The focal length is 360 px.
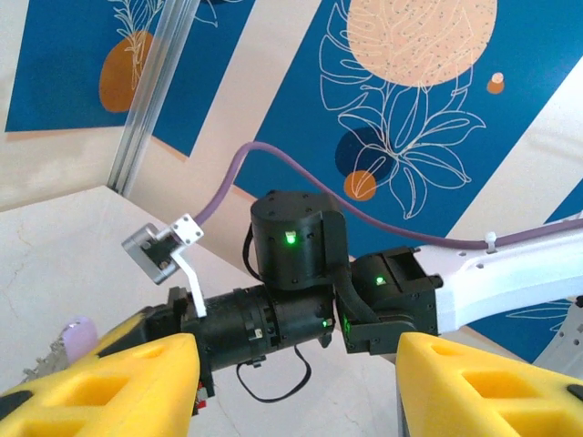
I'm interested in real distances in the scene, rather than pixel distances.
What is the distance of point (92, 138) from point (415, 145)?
0.603m

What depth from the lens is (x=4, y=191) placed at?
21.80 inches

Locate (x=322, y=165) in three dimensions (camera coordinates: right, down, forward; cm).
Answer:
(5.8, -10.3, 70.0)

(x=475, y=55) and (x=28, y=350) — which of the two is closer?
(x=28, y=350)

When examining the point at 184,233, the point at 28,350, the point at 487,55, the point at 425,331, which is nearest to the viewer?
the point at 184,233

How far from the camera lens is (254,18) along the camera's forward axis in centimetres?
65.8

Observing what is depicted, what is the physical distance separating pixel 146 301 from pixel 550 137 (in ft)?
2.318

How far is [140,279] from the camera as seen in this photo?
0.570 metres

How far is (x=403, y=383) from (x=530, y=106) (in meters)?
0.663

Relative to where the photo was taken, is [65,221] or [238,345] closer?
[238,345]

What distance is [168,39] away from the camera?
2.244 ft

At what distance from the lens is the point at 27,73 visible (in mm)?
487

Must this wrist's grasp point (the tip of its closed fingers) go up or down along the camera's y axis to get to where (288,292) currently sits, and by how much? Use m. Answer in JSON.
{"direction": "down", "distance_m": 0.024}

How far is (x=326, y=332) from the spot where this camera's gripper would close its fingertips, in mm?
208

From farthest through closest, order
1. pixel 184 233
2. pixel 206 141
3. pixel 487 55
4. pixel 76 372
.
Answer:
pixel 206 141 > pixel 487 55 > pixel 184 233 > pixel 76 372

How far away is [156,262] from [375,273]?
0.175 meters

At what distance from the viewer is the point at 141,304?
20.76 inches

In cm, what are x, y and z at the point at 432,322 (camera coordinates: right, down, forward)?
(11.1, 8.3, 28.3)

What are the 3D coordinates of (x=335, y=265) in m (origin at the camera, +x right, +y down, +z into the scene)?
(0.033, 0.036, 0.271)

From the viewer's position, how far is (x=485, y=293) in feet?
0.937

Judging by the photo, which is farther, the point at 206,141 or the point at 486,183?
the point at 206,141

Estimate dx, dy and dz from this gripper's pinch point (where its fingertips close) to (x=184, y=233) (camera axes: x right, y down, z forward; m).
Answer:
(-0.078, -0.024, 0.160)

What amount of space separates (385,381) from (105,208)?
616 mm

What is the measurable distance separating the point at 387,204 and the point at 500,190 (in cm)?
19.8

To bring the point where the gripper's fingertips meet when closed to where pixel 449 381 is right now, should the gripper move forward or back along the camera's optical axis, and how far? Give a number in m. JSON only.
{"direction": "back", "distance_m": 0.027}

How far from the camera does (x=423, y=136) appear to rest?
0.643m

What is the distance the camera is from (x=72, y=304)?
0.469 meters
